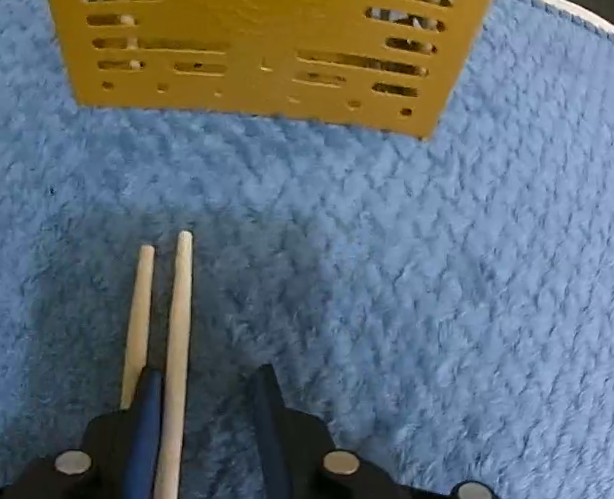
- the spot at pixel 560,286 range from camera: 16cm
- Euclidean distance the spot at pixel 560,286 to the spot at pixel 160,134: 17cm
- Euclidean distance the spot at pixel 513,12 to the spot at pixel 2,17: 34cm
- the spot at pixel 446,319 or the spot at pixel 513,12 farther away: the spot at pixel 513,12
